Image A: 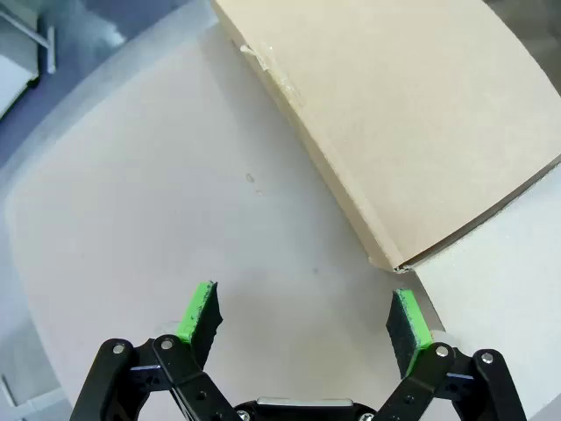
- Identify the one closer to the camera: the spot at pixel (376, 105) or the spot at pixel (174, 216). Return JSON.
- {"value": "spot at pixel (376, 105)"}
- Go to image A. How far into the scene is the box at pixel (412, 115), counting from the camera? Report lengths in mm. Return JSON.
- {"value_mm": 170}
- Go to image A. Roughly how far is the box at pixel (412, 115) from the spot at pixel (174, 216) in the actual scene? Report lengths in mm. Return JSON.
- {"value_mm": 205}
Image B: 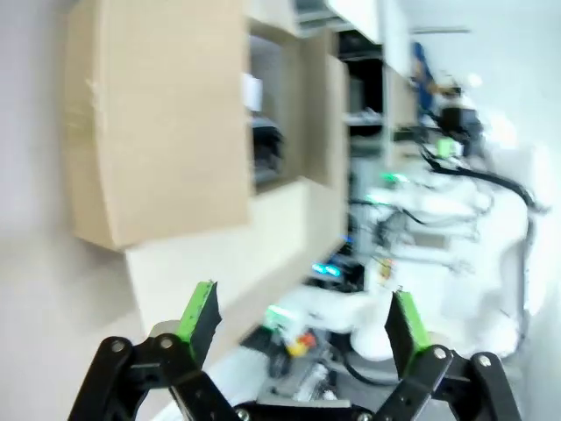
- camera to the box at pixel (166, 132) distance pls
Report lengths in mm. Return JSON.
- {"value_mm": 279}
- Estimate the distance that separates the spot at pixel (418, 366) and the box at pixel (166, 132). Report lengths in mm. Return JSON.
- {"value_mm": 274}
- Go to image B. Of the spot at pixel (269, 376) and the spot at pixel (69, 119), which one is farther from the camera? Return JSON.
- {"value": "spot at pixel (269, 376)"}
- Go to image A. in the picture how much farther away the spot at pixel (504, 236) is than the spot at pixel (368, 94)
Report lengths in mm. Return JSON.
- {"value_mm": 44}
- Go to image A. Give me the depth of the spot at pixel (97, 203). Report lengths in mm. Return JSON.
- {"value_mm": 284}
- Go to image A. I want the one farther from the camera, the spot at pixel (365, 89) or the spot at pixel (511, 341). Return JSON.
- {"value": "spot at pixel (511, 341)"}
